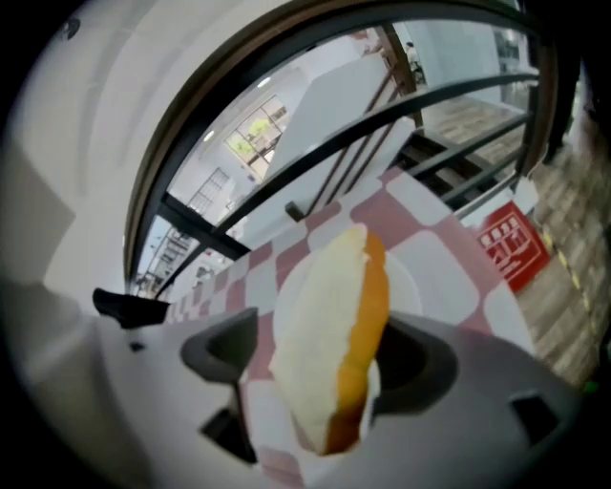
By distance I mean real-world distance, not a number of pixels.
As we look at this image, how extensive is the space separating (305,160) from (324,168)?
1683 millimetres

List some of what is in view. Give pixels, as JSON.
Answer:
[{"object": "white plate", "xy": [402, 284]}]

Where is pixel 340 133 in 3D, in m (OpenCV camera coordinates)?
(0.057, -0.197, 0.223)

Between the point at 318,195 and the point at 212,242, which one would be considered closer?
the point at 212,242

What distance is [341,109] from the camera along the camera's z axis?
119.8cm

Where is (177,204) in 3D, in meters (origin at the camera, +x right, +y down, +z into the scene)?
(-0.329, -0.091, 0.279)

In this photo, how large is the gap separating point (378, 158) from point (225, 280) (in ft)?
6.64

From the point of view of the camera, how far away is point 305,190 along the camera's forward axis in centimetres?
197.4

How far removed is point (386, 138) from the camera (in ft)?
4.54

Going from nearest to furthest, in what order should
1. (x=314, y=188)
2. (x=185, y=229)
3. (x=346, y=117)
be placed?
(x=185, y=229) → (x=346, y=117) → (x=314, y=188)

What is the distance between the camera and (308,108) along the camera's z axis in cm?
119.8

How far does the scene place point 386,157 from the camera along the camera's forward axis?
5.094ft

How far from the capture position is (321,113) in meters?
1.24

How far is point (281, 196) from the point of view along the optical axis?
6.801 feet

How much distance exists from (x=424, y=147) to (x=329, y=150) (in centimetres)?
190.5

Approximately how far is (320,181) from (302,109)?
3.002 ft

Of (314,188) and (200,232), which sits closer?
(200,232)

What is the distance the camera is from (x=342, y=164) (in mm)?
1671
